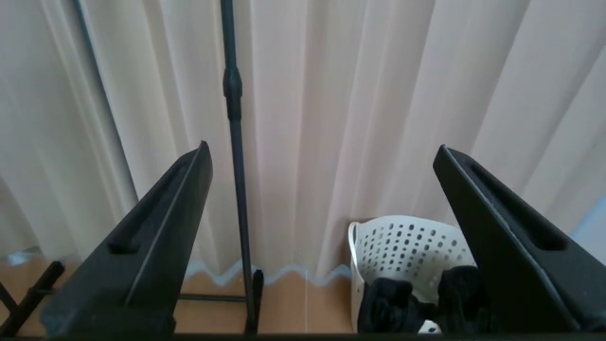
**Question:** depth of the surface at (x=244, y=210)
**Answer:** The surface at (x=244, y=210) lies at roughly 28.3 in from the camera.

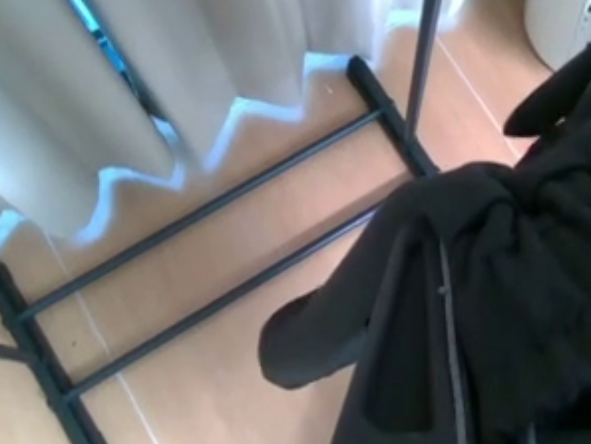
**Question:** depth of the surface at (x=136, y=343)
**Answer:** The surface at (x=136, y=343) lies at roughly 47.7 in from the camera.

